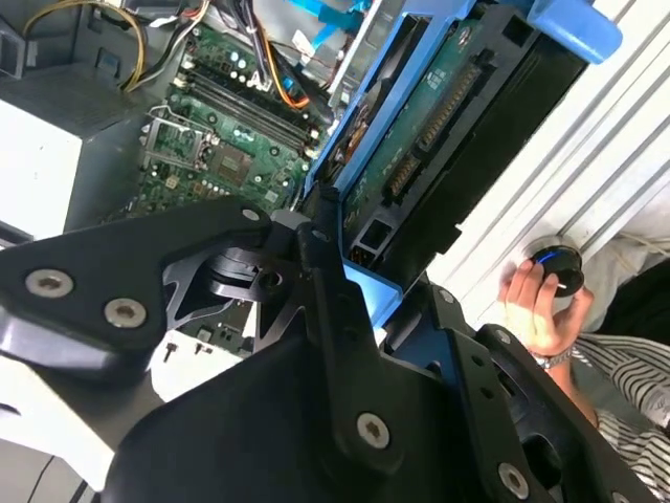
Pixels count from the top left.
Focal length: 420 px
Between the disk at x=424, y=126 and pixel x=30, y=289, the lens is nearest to pixel x=30, y=289.
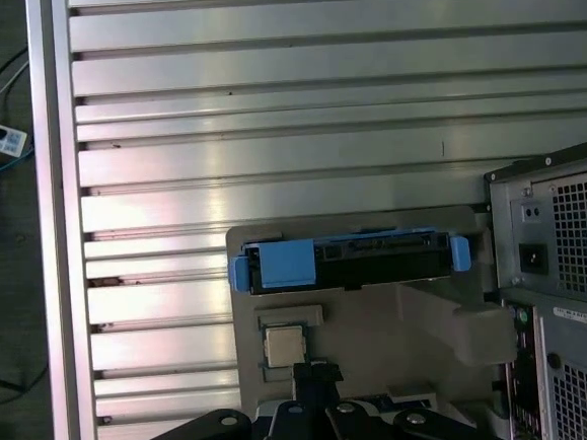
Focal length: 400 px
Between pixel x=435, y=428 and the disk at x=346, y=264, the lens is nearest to pixel x=435, y=428.
